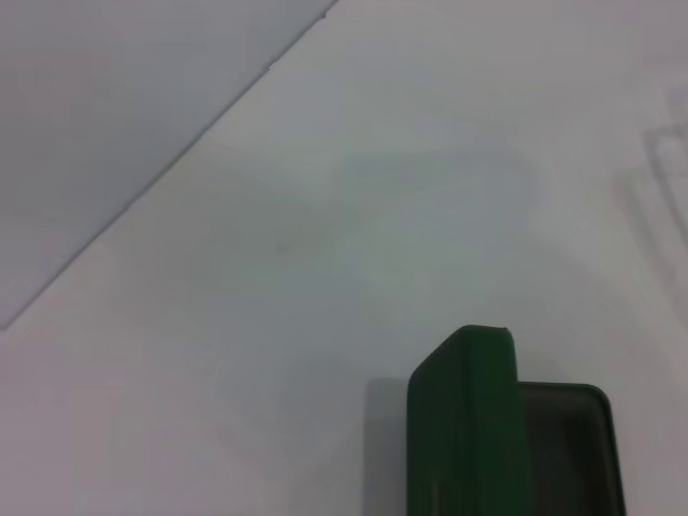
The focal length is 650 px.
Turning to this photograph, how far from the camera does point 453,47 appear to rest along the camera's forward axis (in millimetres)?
369

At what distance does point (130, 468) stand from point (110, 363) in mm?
48

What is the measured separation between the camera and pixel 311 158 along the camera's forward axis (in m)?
0.339

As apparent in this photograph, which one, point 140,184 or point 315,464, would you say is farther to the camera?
point 140,184

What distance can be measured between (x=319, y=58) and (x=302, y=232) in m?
0.112

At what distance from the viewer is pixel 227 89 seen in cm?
34.9

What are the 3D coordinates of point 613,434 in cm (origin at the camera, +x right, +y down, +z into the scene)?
(11.2, 7.0, 26.7)

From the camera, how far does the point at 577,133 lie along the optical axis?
13.34 inches

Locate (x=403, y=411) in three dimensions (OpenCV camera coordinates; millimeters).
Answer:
(28, 64, 278)

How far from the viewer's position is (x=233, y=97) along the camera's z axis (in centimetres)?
35.7

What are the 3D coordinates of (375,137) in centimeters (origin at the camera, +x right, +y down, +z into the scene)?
(2.0, -6.5, 34.4)

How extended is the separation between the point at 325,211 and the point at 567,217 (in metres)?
0.117

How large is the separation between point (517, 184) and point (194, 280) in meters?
0.165

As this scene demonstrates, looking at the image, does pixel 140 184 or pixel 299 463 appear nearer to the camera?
pixel 299 463

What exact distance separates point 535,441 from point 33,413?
212 mm

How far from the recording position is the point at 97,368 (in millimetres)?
293

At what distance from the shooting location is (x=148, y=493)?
26.8 cm

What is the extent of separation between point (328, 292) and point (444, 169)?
3.53 inches

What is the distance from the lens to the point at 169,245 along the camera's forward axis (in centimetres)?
32.0

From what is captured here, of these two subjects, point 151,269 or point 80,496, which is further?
point 151,269

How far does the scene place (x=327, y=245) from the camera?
316 millimetres
